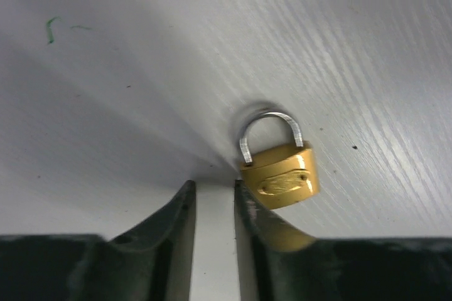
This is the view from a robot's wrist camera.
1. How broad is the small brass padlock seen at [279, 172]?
0.036 m
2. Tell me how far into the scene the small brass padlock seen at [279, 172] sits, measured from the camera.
0.137 m
